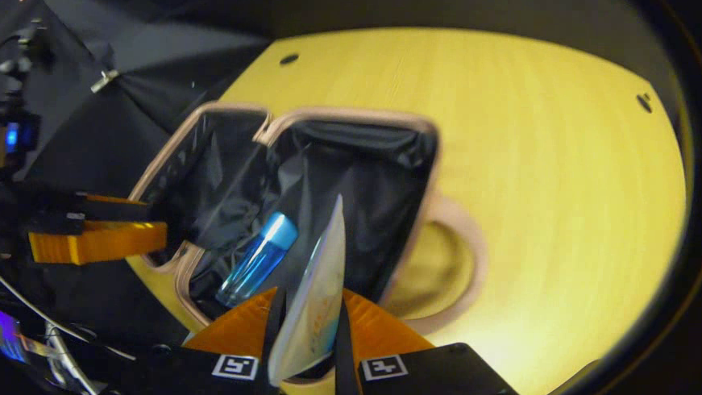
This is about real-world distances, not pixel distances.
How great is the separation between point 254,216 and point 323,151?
0.151m

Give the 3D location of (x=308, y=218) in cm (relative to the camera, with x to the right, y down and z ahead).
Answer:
(-5.7, 3.3, 34.4)

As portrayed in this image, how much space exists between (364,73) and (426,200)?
1.097 feet

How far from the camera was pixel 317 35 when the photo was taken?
532 millimetres

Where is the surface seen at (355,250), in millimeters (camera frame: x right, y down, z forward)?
(6, 73, 310)

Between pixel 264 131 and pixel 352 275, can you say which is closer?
pixel 352 275

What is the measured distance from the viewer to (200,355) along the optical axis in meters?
0.061

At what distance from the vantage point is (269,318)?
10.3 centimetres

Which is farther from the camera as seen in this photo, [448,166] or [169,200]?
[169,200]

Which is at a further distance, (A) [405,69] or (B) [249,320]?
(A) [405,69]

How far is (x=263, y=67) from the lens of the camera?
1.838 feet

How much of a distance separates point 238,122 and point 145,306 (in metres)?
0.903

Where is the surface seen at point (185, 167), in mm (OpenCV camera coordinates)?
(-301, -60, 399)

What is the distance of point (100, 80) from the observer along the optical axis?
33.3cm

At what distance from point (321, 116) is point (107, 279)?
37.22 inches

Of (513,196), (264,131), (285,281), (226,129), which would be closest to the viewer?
(513,196)

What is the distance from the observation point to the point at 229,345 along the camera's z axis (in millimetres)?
75

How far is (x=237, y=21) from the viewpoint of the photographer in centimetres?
45.0

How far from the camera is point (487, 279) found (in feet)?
0.811

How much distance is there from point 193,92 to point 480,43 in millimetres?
727

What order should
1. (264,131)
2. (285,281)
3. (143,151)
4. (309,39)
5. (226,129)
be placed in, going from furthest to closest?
(143,151), (309,39), (226,129), (264,131), (285,281)

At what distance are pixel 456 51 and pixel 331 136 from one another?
317 millimetres

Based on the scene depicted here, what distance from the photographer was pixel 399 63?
1.347 ft
